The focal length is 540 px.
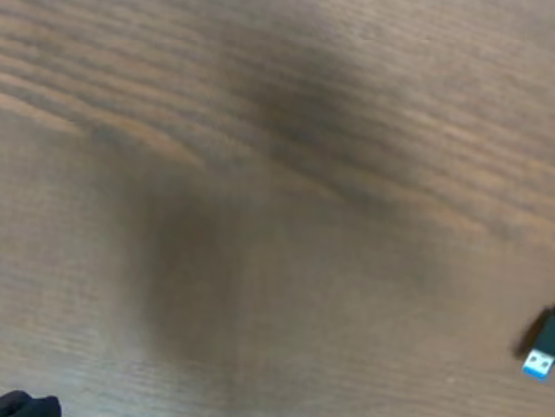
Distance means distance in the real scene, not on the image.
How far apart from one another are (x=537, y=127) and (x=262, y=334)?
0.692ft

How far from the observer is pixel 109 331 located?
25.8 cm

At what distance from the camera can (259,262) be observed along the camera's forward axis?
0.912ft

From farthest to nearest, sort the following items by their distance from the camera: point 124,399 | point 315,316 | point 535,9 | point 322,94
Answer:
1. point 535,9
2. point 322,94
3. point 315,316
4. point 124,399

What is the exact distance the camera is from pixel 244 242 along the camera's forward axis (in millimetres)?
280

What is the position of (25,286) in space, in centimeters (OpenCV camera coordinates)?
(-11.7, 3.7, 26.0)

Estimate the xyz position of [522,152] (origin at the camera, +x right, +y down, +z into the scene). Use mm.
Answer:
(149, -34, 320)

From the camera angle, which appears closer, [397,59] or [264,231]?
[264,231]

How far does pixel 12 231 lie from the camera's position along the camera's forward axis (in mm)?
266

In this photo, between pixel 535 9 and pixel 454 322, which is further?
pixel 535 9

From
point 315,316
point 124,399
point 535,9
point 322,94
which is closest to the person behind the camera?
point 124,399

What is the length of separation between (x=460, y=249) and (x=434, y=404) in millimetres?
85

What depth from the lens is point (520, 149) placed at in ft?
1.051

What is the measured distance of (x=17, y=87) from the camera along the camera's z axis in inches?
11.35

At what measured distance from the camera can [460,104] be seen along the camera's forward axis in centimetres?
32.3

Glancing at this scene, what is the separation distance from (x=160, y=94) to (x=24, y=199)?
87 mm

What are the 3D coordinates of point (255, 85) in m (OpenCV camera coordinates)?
(-0.011, -0.068, 0.307)

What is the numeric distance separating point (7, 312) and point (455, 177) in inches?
9.55

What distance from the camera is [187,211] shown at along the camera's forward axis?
0.921 ft

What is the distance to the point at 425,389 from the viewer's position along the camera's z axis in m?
0.270

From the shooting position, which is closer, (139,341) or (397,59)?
(139,341)

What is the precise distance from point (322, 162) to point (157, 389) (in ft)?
0.472

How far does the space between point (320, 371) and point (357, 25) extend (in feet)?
0.666
